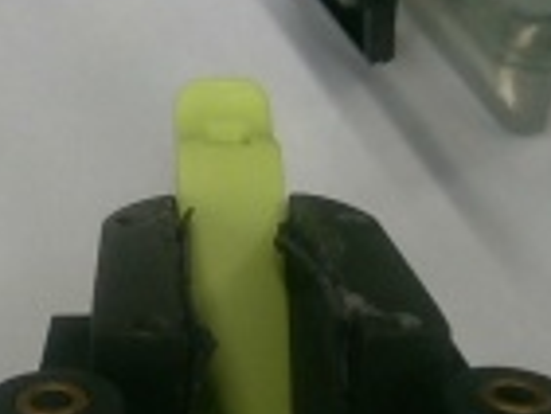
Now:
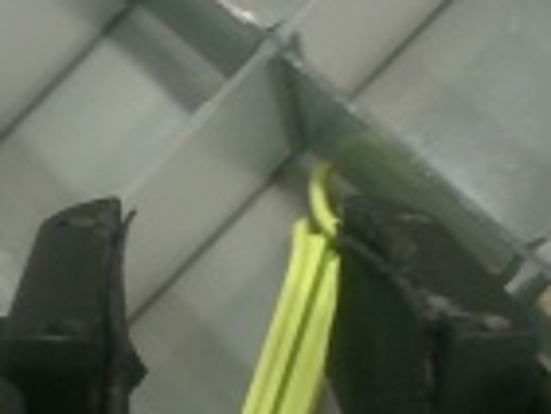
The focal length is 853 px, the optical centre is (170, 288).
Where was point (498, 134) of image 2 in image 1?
out of view
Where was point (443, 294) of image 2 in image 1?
on the gripper
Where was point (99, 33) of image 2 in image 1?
out of view
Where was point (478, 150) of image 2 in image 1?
out of view
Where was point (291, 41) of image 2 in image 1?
out of view
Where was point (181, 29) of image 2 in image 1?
out of view
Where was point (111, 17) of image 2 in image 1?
out of view
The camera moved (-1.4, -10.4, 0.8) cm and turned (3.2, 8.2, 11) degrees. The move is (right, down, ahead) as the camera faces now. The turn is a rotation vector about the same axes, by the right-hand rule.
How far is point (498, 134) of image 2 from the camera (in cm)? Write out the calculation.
In image 1: out of view, so can't triangulate
Depth ~ 15.7 cm
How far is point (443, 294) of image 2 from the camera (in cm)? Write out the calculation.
In image 1: it moves with the camera, so can't triangulate
Depth ~ 8.1 cm
